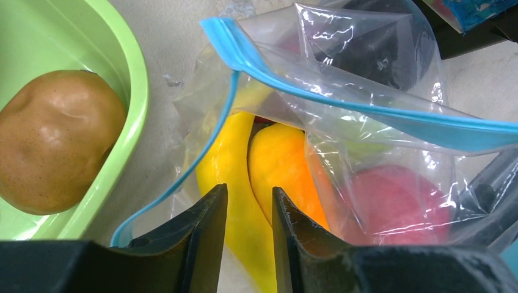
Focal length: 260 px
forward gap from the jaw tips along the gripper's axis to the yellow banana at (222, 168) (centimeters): 2
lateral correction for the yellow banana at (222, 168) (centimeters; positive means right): -2
